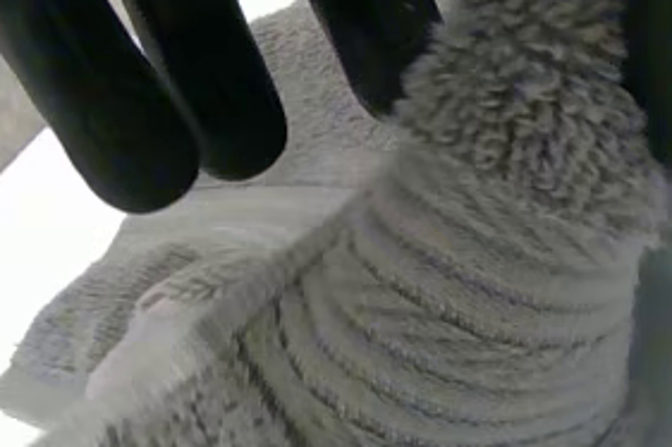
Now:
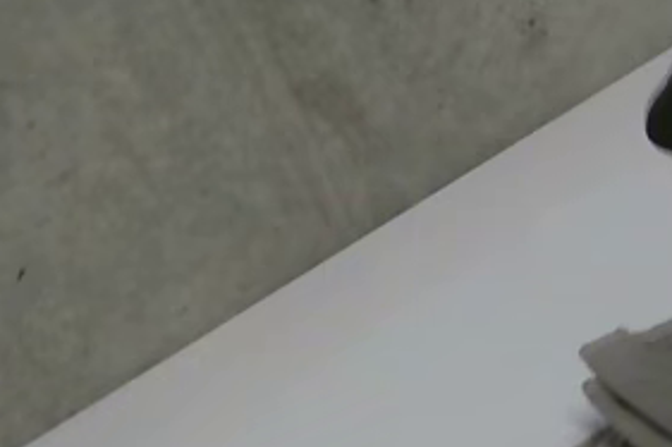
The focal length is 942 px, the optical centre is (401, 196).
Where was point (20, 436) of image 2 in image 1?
[16, 141]
